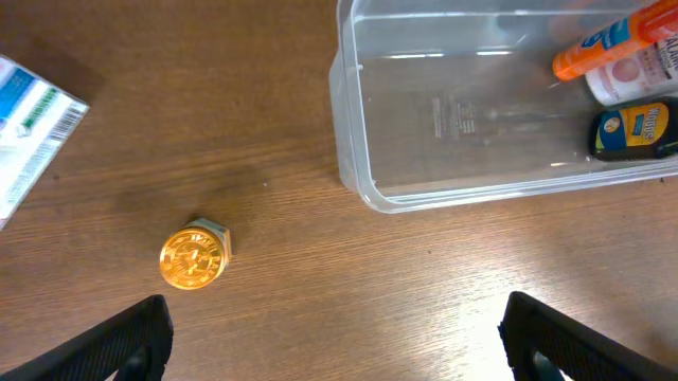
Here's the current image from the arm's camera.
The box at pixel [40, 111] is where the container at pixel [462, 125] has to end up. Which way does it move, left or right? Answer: Left
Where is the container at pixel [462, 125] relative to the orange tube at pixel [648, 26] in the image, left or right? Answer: Left
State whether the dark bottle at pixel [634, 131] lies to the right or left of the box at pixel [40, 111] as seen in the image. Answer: Right
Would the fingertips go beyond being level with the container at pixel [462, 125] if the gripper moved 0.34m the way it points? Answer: Yes
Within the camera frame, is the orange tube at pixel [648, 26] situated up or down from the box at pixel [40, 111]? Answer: Up
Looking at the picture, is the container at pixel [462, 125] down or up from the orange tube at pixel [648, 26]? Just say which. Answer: Down
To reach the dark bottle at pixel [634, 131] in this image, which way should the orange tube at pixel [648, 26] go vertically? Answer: Down
